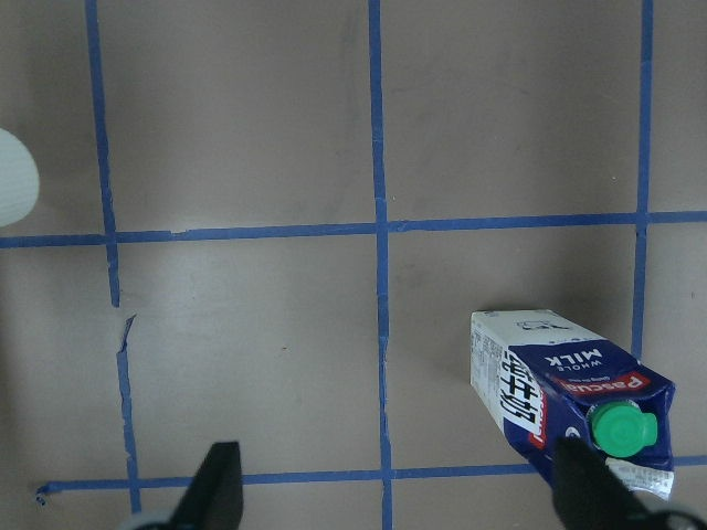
The left-right offset of the green cap with respect to the end effector is 13.9 centimetres right.
In camera coordinates, the green cap has a depth of 28.9 centimetres.
